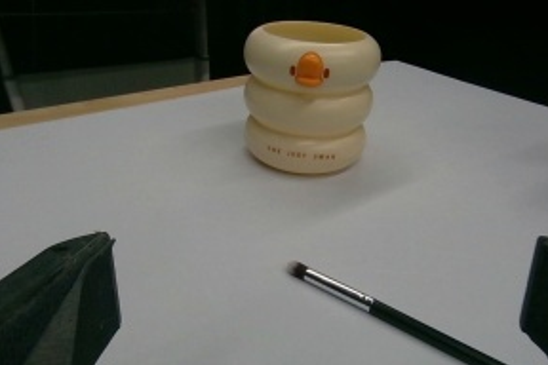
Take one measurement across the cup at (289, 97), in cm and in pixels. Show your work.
Real size ≈ 9.8 cm
Edge pixels: (244, 97), (371, 97)
Size in pixels = 371 - 244 = 127 px
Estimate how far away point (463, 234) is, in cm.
28.2
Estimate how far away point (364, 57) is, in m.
0.291
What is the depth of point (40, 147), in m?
0.352
